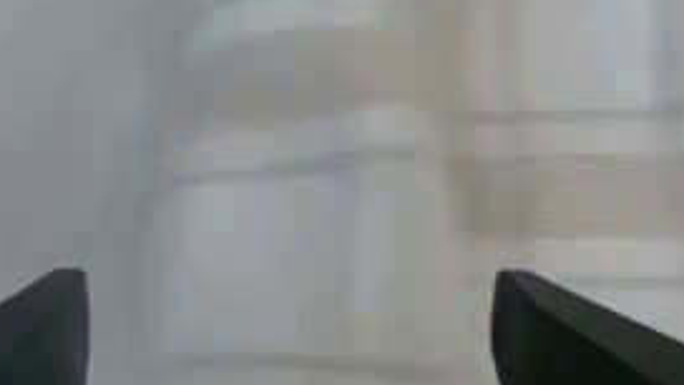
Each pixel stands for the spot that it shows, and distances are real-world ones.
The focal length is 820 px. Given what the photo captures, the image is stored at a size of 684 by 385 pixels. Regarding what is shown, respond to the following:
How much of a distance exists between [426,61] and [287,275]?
0.07 metres

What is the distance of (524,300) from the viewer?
10.1cm

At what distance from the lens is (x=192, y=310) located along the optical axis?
7.79 inches

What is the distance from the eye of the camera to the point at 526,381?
0.10m

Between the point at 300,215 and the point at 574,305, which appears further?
the point at 300,215

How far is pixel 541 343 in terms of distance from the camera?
96 mm

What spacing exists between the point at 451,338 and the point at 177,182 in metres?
0.08

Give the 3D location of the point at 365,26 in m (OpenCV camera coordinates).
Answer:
(0.006, -0.044, 0.216)

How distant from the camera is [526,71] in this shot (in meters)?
0.21

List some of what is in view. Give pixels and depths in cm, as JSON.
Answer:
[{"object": "pale plaid cloth", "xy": [617, 111], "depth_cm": 20.7}]

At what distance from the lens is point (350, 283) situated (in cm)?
19.9

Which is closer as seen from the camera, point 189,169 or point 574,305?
point 574,305

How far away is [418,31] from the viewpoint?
0.706 feet

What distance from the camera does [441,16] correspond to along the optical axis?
0.22 metres

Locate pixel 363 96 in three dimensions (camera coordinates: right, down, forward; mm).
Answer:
(5, -25, 211)

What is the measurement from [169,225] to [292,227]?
0.03 m

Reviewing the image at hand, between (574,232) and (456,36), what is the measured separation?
57 millimetres
